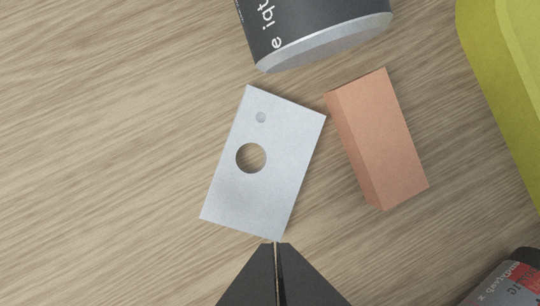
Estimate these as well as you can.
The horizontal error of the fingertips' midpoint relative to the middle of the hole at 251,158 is 0.04 m.
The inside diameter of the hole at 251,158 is 0.02 m.
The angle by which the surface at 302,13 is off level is 29 deg.
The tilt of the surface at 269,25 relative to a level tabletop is 54 deg.
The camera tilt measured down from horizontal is 78 deg.
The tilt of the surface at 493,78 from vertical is 0 deg.
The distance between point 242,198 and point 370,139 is 0.09 m.
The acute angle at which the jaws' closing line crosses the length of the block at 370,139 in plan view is 67 deg.
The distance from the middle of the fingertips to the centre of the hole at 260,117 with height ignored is 0.06 m.
